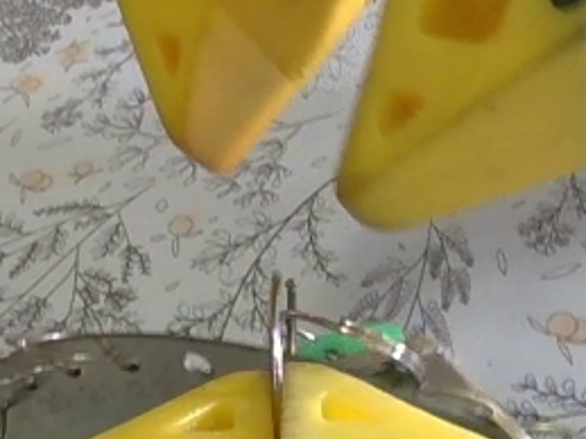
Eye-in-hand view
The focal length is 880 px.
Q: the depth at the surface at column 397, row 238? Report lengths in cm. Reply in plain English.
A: The range from the camera to the surface at column 397, row 238 is 30.7cm.
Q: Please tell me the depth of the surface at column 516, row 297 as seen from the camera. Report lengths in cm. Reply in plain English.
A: From the viewpoint of this photo, the surface at column 516, row 297 is 28.5cm away.
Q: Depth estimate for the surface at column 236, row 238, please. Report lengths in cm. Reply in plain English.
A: The range from the camera to the surface at column 236, row 238 is 31.4cm.
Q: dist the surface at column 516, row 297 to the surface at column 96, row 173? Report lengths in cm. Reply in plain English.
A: As the crow flies, the surface at column 516, row 297 to the surface at column 96, row 173 is 16.5cm.
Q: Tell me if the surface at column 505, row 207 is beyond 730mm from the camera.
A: No.
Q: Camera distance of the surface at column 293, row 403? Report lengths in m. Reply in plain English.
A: The depth of the surface at column 293, row 403 is 0.084m.
